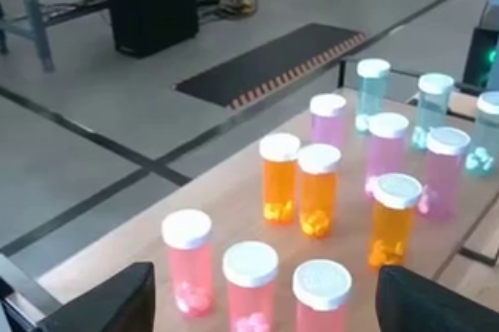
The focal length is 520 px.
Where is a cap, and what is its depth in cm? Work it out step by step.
Pixel: (186, 222)
Edges: (162, 229), (209, 229)
Apparent span = 209 - 162 = 47 px
True span ~ 2.5 cm
Distance = focal length * true span / apparent span = 520 * 2.5 / 47 = 27.7 cm
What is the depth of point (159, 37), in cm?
331.1
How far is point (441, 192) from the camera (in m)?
0.351
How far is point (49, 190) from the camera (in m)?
2.135
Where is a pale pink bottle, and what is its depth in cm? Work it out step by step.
Pixel: (323, 282)
Edges: (297, 318), (344, 318)
Apparent span = 344 - 297 = 47 px
True span ~ 2.2 cm
Distance = focal length * true span / apparent span = 520 * 2.2 / 47 = 24.3 cm
